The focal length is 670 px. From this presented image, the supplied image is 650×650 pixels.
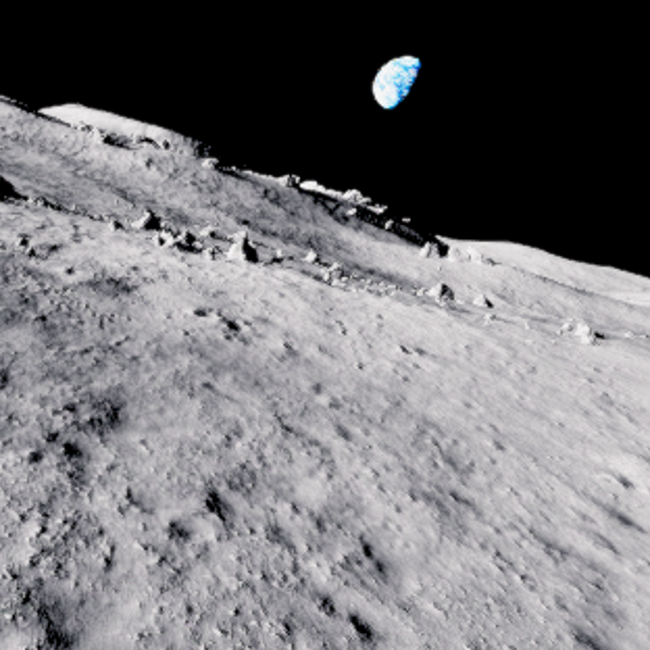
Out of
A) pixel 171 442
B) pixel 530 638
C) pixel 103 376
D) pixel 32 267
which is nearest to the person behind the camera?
pixel 530 638

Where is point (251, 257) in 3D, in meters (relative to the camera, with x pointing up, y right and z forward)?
(3.75, -4.09, 35.52)

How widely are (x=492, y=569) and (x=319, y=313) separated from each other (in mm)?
13925

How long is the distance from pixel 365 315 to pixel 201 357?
33.4 feet

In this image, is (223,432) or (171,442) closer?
(171,442)

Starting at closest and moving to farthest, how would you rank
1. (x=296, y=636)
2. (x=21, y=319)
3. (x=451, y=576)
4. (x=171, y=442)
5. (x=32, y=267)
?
(x=296, y=636)
(x=451, y=576)
(x=171, y=442)
(x=21, y=319)
(x=32, y=267)

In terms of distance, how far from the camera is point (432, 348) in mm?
20840

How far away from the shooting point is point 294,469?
1050 centimetres

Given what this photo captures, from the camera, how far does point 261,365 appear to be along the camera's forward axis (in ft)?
50.0

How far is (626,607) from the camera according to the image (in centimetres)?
946

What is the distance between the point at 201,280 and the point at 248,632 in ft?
60.1

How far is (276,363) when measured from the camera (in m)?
15.7

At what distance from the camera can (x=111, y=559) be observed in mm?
6982

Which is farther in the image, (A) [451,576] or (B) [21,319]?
(B) [21,319]

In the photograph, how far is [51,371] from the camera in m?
11.2

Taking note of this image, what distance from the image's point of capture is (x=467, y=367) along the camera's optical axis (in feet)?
63.8

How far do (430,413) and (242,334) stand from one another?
5.24 metres

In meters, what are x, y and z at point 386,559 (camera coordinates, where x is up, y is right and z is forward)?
(-2.68, 0.65, 8.83)

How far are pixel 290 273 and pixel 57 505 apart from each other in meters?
25.1

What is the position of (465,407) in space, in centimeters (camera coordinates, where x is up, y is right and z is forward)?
(-165, 299, 1598)

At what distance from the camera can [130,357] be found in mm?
13217

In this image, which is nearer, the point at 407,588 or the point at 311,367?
the point at 407,588

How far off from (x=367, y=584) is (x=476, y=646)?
3.92 feet
